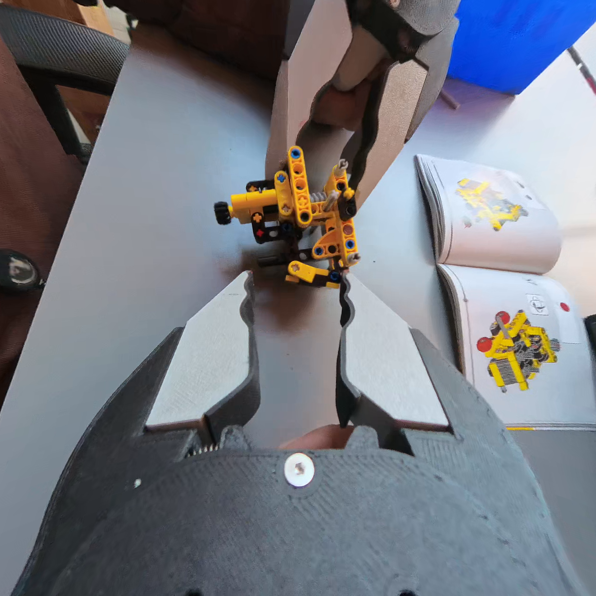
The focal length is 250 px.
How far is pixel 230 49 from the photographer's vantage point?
231mm

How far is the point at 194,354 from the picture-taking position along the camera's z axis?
0.266 ft

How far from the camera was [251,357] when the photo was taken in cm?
8.0

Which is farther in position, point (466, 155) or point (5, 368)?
point (466, 155)

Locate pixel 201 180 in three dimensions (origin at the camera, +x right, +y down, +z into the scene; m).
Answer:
(-0.075, -0.092, 0.196)

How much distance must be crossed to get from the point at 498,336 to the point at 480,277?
0.149 ft

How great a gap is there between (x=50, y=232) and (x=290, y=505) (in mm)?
271

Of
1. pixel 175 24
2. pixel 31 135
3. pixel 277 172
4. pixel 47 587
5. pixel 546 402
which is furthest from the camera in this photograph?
pixel 175 24

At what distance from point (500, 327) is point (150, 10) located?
0.40 metres

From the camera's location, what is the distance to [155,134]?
0.20 m

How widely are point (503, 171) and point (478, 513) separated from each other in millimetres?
305

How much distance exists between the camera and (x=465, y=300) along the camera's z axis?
0.18 meters

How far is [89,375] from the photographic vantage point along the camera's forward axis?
5.46 inches

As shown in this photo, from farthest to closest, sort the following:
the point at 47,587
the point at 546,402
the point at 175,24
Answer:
the point at 175,24, the point at 546,402, the point at 47,587

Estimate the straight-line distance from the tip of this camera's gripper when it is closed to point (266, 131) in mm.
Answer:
157

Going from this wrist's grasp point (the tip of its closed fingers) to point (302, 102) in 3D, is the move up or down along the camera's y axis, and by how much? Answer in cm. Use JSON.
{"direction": "up", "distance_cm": 9.1}

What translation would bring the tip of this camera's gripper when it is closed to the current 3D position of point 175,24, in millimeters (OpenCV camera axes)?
(-113, -240, 80)

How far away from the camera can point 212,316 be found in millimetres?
98

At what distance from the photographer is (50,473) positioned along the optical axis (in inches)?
4.80

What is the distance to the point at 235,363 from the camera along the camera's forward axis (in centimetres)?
7.8

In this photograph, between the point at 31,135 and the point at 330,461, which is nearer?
the point at 330,461

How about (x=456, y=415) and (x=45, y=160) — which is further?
(x=45, y=160)

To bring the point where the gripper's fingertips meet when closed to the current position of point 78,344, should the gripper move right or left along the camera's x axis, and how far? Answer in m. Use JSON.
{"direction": "left", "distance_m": 0.125}

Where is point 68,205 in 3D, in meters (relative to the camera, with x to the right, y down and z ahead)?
(-0.202, -0.081, 0.219)

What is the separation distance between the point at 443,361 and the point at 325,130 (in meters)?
0.24

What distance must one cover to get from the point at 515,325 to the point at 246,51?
1.054 ft

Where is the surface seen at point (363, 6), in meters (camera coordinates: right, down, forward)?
(0.035, -0.155, 0.133)
